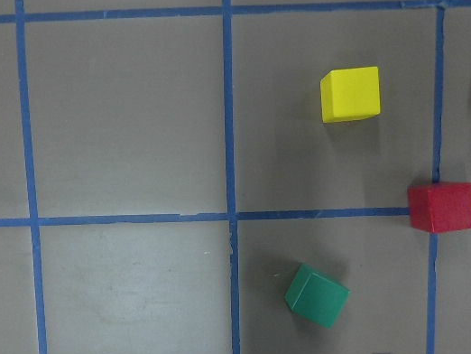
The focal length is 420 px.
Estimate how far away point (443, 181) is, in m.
0.49
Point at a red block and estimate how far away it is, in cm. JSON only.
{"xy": [441, 207], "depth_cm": 44.8}
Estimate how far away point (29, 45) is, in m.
0.48
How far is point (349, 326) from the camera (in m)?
0.51
